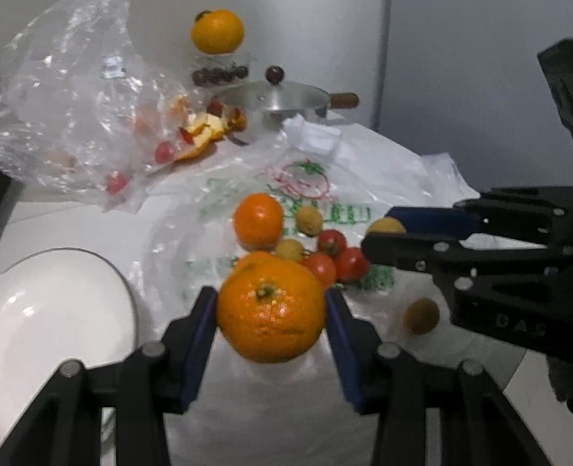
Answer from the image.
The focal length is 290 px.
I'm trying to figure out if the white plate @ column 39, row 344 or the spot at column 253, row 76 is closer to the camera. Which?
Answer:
the white plate @ column 39, row 344
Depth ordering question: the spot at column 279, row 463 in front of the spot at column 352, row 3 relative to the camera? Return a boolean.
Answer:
true
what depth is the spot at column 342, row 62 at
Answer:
710 mm
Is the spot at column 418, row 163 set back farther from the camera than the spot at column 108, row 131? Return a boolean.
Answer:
true
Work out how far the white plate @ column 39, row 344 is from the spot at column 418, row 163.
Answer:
427 mm
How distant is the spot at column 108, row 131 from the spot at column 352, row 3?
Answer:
733 mm
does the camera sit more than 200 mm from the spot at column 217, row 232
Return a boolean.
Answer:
true
